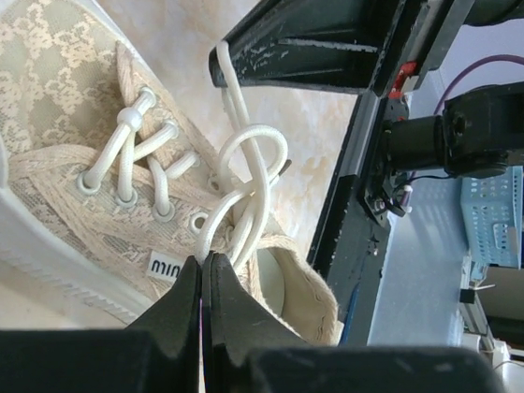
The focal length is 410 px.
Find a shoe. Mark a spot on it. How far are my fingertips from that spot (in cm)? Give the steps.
Where the fingertips would meet: at (208, 264), depth ~ 14.9 cm
Shoe: at (37, 136), depth ~ 14.5 cm
Ahead = object depth - fingertip depth = 14.5 - 14.9 = -0.4 cm
Right of the fingertips ~ -6.2 cm
Down from the fingertips ~ -4.7 cm
Straight-line distance = sqrt(ahead**2 + right**2 + down**2) = sqrt((-0.4)**2 + (-6.2)**2 + (-4.7)**2) = 7.8 cm
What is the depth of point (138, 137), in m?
0.167
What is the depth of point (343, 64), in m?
0.206
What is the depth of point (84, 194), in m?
0.148
